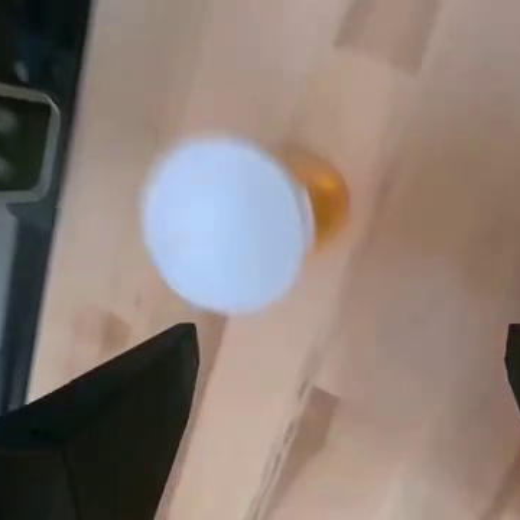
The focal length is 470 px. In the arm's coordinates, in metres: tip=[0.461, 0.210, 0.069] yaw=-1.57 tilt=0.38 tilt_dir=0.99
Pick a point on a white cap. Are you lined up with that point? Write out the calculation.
White cap: pixel (227, 210)
Spot straight below the gripper: (402, 283)
Error right in the image ≈ -0.034 m
Error up in the image ≈ 0.029 m
Image right, in the arm's axes = (cos(yaw), sin(yaw)) = (cos(-1.57), sin(-1.57)) = (0.001, -1.000)
Image up, in the arm's axes = (-sin(yaw), cos(yaw)) = (1.000, 0.001)
Move = error right × image right + error up × image up = -0.034 × (0.001, -1.000) + 0.029 × (1.000, 0.001) = (0.029, 0.034) m
New position = tip + move = (0.461, 0.210) + (0.029, 0.034) = (0.490, 0.244) m
Distance to move = √(0.029² + 0.034²) = 0.045 m
Lined up (within 0.02 m)? 0.045 ≥ 0.02, so no
